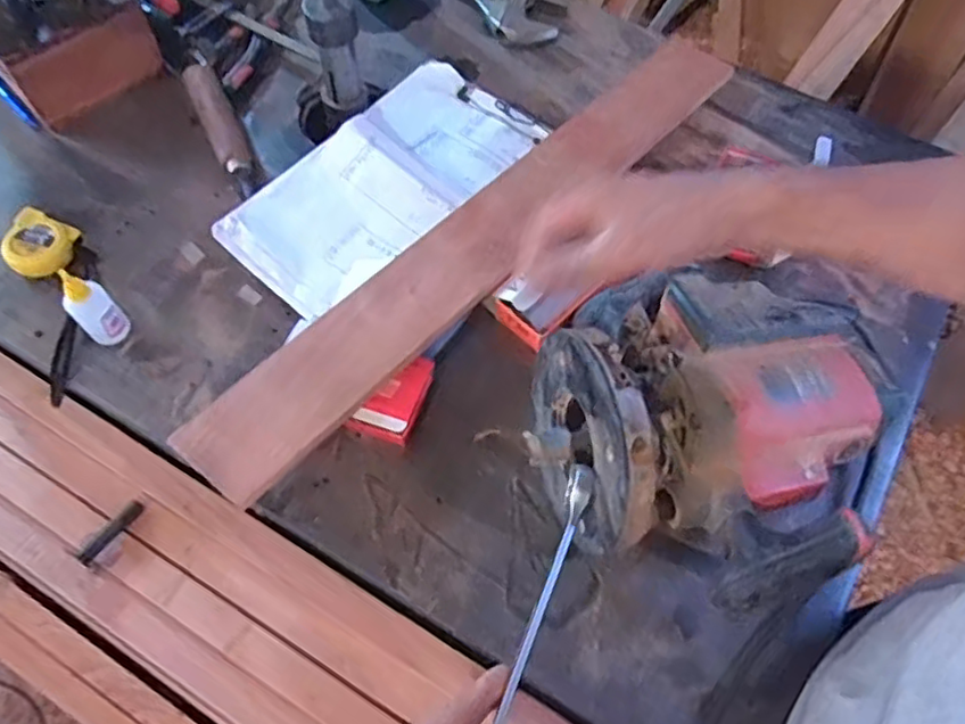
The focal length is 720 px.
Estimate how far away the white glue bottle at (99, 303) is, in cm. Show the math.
Edges: (58, 270), (124, 340)
Real span ≈ 7.9 cm
Span in the image = sqrt((124 - 58)^2 + (340 - 270)^2) = 96 px
Depth = focal length * real span / span in the image = 720 * 7.9 / 96 = 59.2 cm
